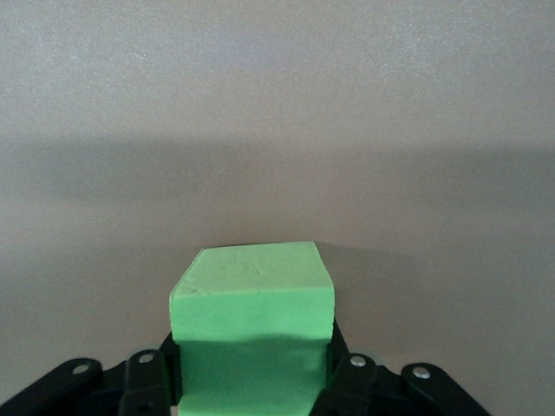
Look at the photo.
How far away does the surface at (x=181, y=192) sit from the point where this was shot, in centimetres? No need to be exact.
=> 17 cm.
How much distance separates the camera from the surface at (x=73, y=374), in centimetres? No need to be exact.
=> 10 cm.
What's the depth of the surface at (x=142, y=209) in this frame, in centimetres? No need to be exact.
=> 17 cm.
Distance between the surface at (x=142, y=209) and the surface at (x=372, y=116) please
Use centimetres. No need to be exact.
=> 12 cm.
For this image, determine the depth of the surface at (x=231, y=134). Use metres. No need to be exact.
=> 0.16 m.
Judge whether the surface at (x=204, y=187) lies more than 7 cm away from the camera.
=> Yes.
